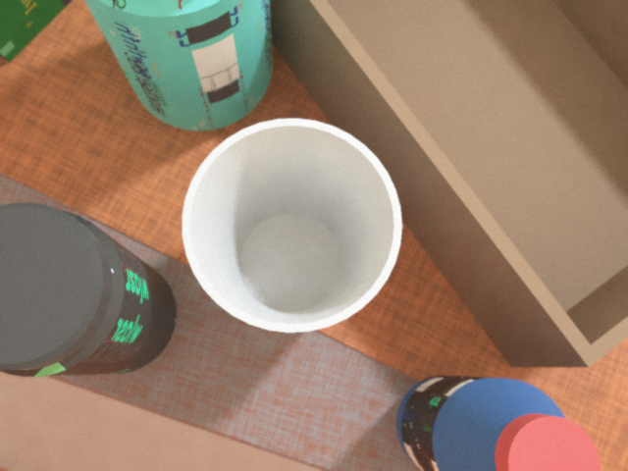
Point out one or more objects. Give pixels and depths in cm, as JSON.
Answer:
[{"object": "cup", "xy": [291, 225], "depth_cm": 34.8}]

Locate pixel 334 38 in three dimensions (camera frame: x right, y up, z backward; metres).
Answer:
(0.009, 0.091, -0.284)

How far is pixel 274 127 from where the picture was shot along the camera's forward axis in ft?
0.841

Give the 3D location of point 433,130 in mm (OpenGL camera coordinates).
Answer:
(71, 62, -365)

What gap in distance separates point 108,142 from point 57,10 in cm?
8.9

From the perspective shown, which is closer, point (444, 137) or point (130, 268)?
point (130, 268)

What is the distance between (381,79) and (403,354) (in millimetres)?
151

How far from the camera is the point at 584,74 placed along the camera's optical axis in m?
0.378

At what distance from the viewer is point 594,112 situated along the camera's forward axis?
373mm

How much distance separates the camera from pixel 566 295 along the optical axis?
0.348 metres

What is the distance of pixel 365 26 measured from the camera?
1.239 ft

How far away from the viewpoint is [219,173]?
0.865ft

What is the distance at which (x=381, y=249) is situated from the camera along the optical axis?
0.867ft

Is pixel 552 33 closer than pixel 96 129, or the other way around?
pixel 96 129

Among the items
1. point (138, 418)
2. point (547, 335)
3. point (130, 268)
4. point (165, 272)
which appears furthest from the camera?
point (138, 418)

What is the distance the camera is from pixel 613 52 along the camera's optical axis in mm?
369

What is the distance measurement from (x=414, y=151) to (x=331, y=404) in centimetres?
14.6

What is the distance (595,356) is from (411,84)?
191 mm
